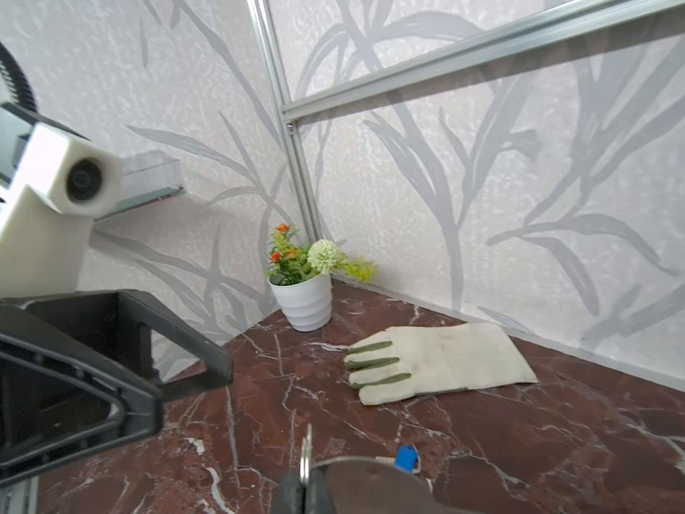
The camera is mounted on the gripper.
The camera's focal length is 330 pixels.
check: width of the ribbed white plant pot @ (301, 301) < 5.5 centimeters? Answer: no
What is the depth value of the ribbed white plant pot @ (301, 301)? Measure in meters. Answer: 0.653 meters
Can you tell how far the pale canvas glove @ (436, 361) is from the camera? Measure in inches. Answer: 20.2 inches
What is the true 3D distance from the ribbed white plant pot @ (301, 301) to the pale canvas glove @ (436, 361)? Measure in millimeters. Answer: 265 millimeters
